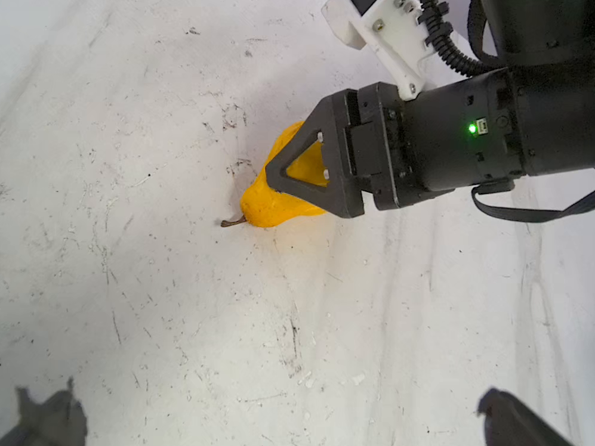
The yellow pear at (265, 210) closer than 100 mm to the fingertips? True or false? false
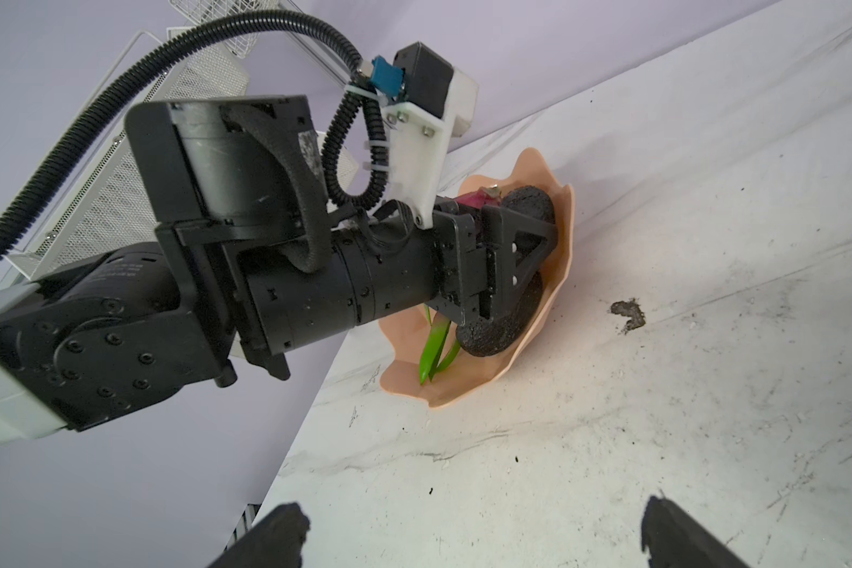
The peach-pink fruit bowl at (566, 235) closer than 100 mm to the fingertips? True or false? false
